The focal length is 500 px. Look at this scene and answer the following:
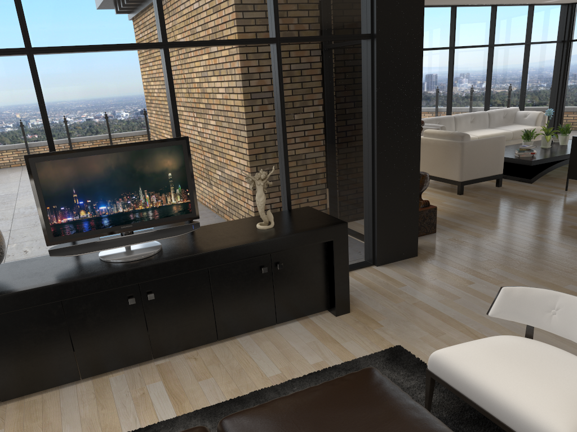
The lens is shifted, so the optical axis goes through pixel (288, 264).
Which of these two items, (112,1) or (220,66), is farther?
(220,66)

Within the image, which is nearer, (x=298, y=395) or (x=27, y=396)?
(x=298, y=395)

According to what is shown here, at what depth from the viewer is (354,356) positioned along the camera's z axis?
10.9 feet

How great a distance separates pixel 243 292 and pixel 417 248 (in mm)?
2142

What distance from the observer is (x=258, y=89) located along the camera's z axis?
387 centimetres

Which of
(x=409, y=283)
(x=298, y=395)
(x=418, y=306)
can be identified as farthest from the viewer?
(x=409, y=283)

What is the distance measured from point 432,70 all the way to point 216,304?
25.0 ft

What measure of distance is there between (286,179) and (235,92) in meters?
0.80

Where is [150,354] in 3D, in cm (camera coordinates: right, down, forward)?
(-93, 62, 337)

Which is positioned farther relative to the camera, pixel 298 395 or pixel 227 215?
pixel 227 215

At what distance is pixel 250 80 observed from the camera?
3.82 meters

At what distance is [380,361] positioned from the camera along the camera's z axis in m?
3.21

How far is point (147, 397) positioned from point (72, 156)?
1.53 m

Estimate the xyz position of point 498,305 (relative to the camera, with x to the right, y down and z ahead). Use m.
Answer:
(1.10, 0.22, 2.60)

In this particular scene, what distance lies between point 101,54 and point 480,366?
119 inches

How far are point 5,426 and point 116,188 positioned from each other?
5.06ft

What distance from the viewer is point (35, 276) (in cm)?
302

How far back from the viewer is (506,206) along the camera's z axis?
642cm

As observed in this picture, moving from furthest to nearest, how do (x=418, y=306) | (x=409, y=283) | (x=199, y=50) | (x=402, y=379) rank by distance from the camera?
1. (x=409, y=283)
2. (x=418, y=306)
3. (x=199, y=50)
4. (x=402, y=379)

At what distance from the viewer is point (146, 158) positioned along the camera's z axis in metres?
3.19

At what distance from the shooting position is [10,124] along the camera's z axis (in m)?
3.23

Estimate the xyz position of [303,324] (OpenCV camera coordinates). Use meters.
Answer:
(0.11, 0.47, 3.77)

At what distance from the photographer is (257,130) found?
3962mm
